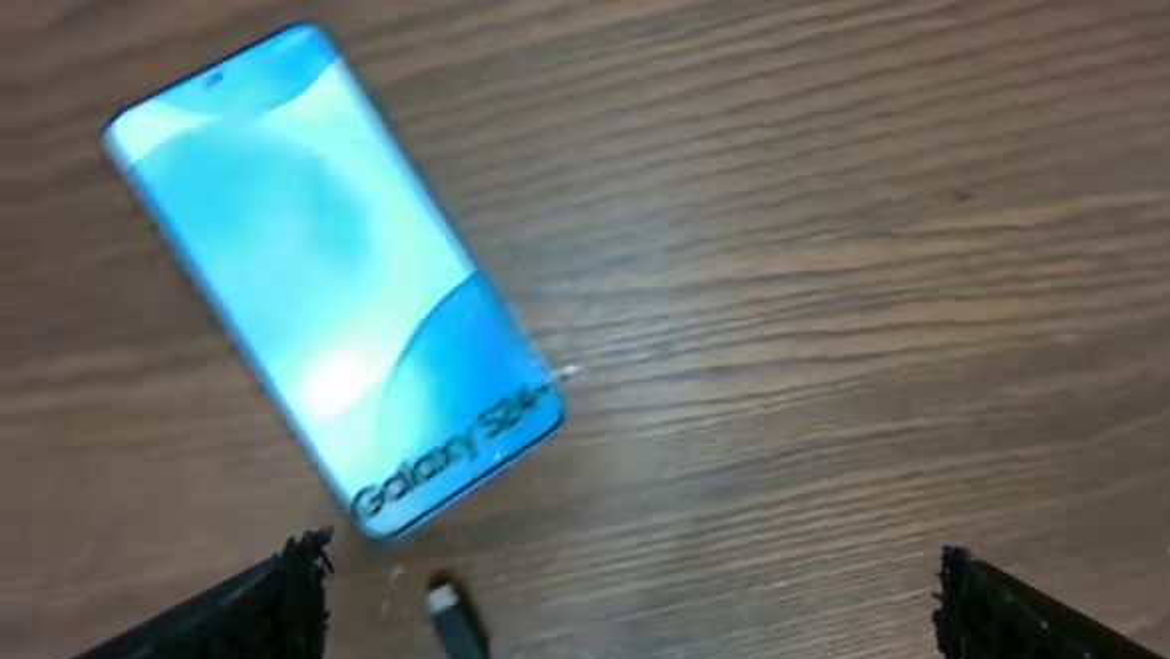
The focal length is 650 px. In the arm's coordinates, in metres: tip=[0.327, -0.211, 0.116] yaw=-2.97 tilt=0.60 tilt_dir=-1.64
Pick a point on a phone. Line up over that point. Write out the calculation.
Phone: pixel (329, 279)
Going straight down, the gripper lands at: (575, 506)
Error right in the picture ≈ -0.080 m
Error up in the picture ≈ 0.071 m
Picture right, in the arm's axes = (cos(yaw), sin(yaw)) = (cos(-2.97), sin(-2.97)) = (-0.985, -0.171)
Picture up, in the arm's axes = (-sin(yaw), cos(yaw)) = (0.171, -0.985)
Move = error right * picture right + error up * picture up = -0.080 * (-0.985, -0.171) + 0.071 * (0.171, -0.985) = (0.091, -0.056) m
Target = tip + move = (0.327, -0.211) + (0.091, -0.056) = (0.418, -0.267) m
Distance to move = sqrt(0.091^2 + (-0.056)^2) = 0.107 m
Lined up before moving (within 0.02 m)? 0.107 >= 0.02, so no
